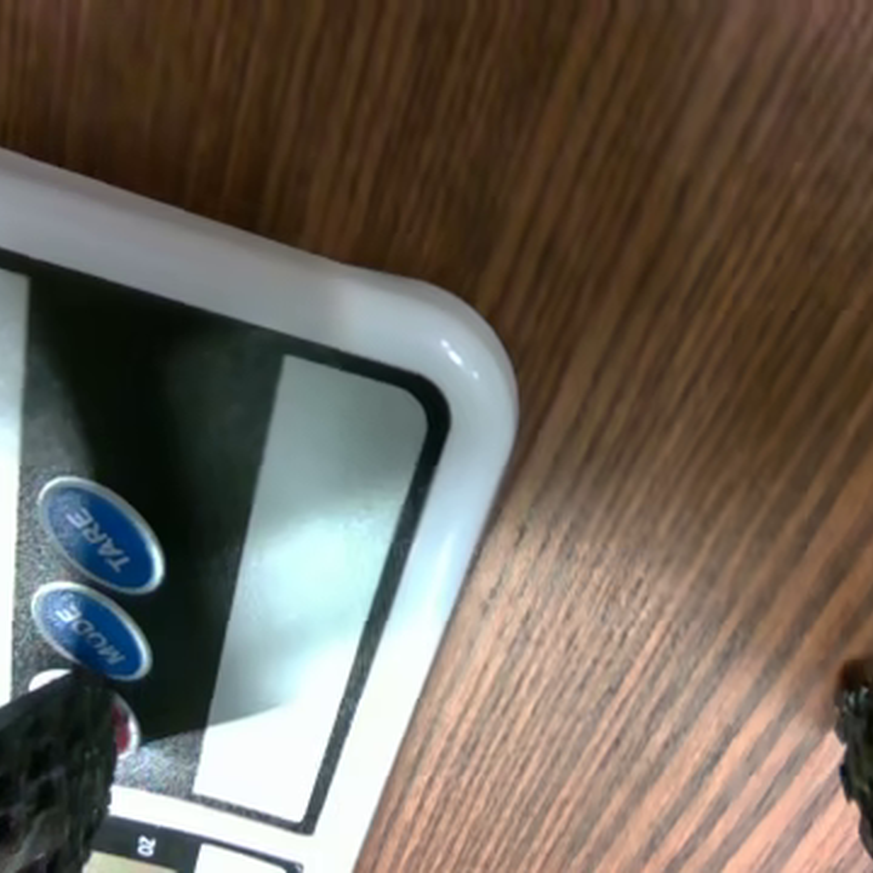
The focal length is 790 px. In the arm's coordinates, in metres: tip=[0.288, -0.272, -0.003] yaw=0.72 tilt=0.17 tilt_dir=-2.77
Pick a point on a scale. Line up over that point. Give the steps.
Scale: pixel (115, 435)
Where the gripper would land: (503, 662)
Offset right in the image ≈ -0.037 m
Offset up in the image ≈ 0.039 m
Image right, in the arm's axes = (cos(yaw), sin(yaw)) = (cos(0.72), sin(0.72)) = (0.752, 0.659)
Image up, in the arm's axes = (-sin(yaw), cos(yaw)) = (-0.659, 0.752)
Move = offset right * image right + offset up * image up = -0.037 * (0.752, 0.659) + 0.039 * (-0.659, 0.752) = (-0.054, 0.005) m
Target = tip + move = (0.288, -0.272) + (-0.054, 0.005) = (0.234, -0.267) m
Length of the move = sqrt((-0.054)^2 + 0.005^2) = 0.054 m
Lined up to begin with (within 0.02 m)? 0.054 >= 0.02, so no
